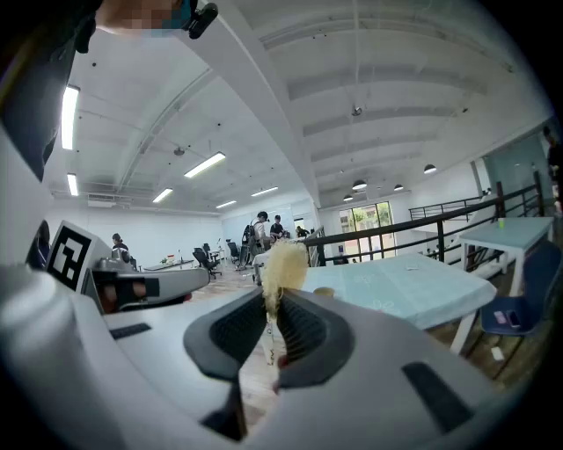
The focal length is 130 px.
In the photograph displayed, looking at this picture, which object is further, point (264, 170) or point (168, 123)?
point (264, 170)

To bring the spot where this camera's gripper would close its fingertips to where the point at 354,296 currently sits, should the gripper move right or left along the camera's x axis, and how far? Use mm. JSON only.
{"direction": "right", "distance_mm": 421}

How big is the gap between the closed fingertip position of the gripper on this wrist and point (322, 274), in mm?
1006

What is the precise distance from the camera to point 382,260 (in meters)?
0.906

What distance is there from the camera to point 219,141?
2.908m

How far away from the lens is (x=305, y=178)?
2.778 m

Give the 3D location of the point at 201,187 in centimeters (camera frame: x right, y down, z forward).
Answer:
(-301.4, -149.6, 497.2)

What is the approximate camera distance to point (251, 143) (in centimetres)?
326.4

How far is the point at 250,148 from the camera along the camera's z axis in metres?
3.438

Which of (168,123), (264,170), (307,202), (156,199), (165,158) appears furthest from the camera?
(307,202)

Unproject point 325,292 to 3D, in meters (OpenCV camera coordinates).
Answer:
(0.271, 0.360, 0.628)

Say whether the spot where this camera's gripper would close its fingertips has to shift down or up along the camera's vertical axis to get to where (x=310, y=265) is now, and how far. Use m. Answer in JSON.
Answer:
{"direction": "down", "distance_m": 0.396}

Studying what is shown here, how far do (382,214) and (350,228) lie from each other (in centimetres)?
163.4

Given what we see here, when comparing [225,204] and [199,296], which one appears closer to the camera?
[199,296]

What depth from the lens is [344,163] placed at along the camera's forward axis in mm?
4670

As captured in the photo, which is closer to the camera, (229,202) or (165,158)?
(165,158)

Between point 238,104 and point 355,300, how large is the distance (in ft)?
10.568

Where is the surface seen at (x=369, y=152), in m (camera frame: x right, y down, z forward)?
(3.547, -2.659, 3.962)

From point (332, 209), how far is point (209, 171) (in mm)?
5208

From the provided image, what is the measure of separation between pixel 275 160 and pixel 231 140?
5.836ft

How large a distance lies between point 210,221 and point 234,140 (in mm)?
4367

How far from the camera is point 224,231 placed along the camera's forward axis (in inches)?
249.80

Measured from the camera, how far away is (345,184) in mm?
5676

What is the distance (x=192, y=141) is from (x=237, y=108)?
4.575ft

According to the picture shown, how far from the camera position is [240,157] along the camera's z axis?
3800 millimetres

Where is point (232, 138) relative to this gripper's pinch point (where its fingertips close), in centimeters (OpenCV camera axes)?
(-103.6, -220.0, 281.2)

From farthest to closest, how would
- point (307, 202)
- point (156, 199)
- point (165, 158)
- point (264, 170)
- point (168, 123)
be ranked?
point (307, 202) → point (264, 170) → point (156, 199) → point (165, 158) → point (168, 123)
